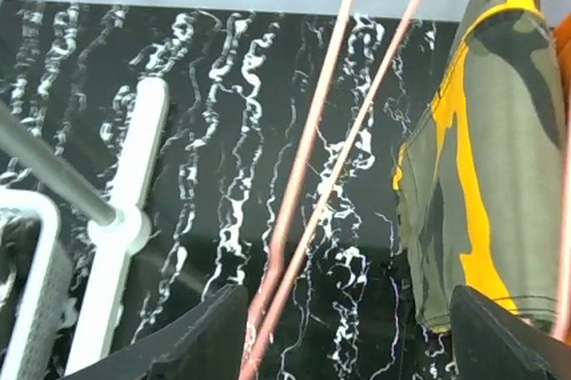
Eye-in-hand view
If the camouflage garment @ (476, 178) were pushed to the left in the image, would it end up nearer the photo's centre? yes
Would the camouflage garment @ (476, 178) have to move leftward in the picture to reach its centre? yes
